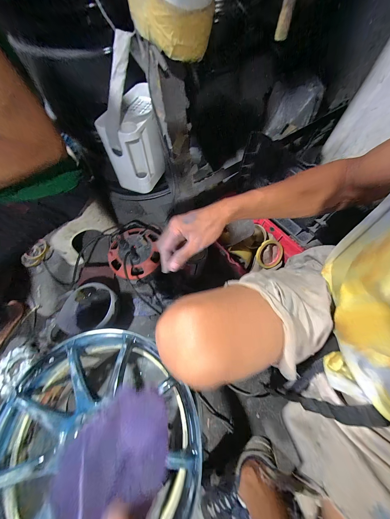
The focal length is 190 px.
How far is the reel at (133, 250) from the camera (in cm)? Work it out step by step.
Opposite edges: (133, 226), (133, 281)
True size ≈ 19.9 cm
Size in the image = 281 − 226 = 55 px
Distance = focal length × true size ÷ size in the image = 190 × 19.9 ÷ 55 = 68.7 cm
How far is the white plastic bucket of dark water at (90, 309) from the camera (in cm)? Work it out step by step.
Opposite edges: (57, 313), (115, 313)
True size ≈ 19.5 cm
Size in the image = 115 − 57 = 58 px
Distance = focal length × true size ÷ size in the image = 190 × 19.5 ÷ 58 = 63.9 cm
